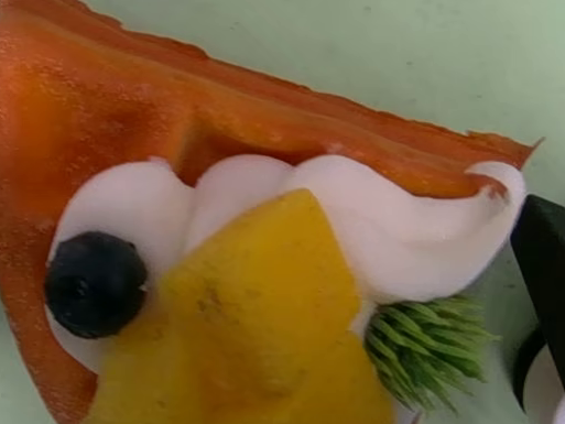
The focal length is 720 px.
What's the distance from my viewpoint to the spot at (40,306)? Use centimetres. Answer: 9.8
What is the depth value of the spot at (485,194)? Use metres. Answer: 0.087
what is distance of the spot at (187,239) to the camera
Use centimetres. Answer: 8.0
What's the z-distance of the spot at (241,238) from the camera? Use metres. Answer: 0.077
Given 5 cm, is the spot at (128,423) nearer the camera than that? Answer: no
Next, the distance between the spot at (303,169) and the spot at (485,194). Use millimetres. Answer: 21
